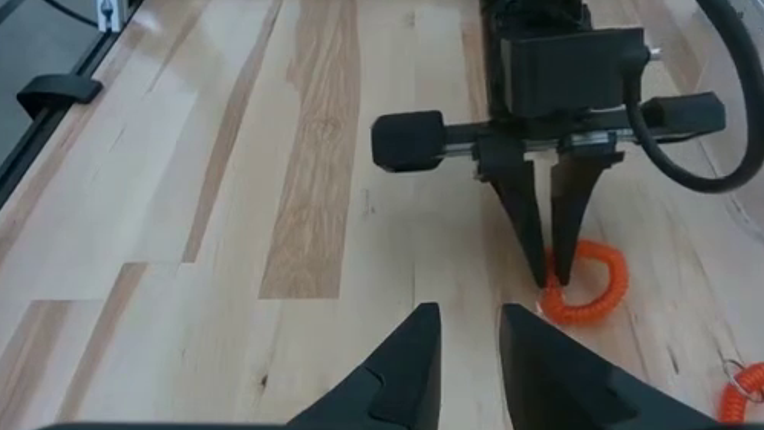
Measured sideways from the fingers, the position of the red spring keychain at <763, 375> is 16.2cm to the right.
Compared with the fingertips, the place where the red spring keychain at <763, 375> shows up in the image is lower.
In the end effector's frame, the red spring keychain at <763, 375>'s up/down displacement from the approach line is 9.9cm down.
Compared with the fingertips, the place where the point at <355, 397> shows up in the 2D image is lower.
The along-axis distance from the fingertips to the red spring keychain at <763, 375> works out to 11.4cm.
